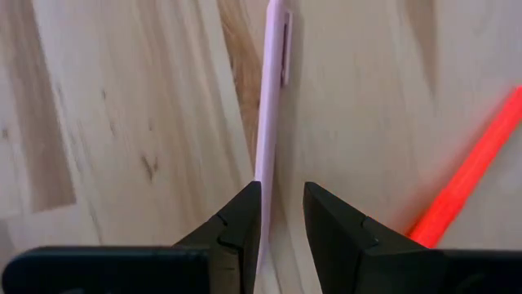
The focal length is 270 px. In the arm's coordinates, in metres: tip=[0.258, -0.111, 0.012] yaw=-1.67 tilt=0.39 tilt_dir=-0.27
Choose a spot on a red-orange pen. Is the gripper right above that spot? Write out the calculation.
Red-orange pen: pixel (465, 179)
Going straight down, the gripper lands at: (279, 187)
Error right in the image ≈ 0.095 m
Error up in the image ≈ 0.004 m
Image right, in the arm's axes = (cos(yaw), sin(yaw)) = (cos(-1.67), sin(-1.67)) = (-0.099, -0.995)
Image up, in the arm's axes = (-sin(yaw), cos(yaw)) = (0.995, -0.099)
Move = error right × image right + error up × image up = 0.095 × (-0.099, -0.995) + 0.004 × (0.995, -0.099) = (-0.005, -0.095) m
Target = tip + move = (0.258, -0.111) + (-0.005, -0.095) = (0.253, -0.206) m
Length of the move = √((-0.005)² + (-0.095)²) = 0.095 m
Lined up (within 0.02 m)? 0.095 ≥ 0.02, so no
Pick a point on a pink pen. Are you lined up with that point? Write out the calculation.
Pink pen: pixel (267, 122)
Going straight down, the gripper lands at: (279, 187)
Error right in the image ≈ -0.006 m
Error up in the image ≈ 0.034 m
Image right, in the arm's axes = (cos(yaw), sin(yaw)) = (cos(-1.67), sin(-1.67)) = (-0.099, -0.995)
Image up, in the arm's axes = (-sin(yaw), cos(yaw)) = (0.995, -0.099)
Move = error right × image right + error up × image up = -0.006 × (-0.099, -0.995) + 0.034 × (0.995, -0.099) = (0.034, 0.003) m
Target = tip + move = (0.258, -0.111) + (0.034, 0.003) = (0.292, -0.108) m
Length of the move = √(0.034² + 0.003²) = 0.034 m
Lined up (within 0.02 m)? 0.034 ≥ 0.02, so no
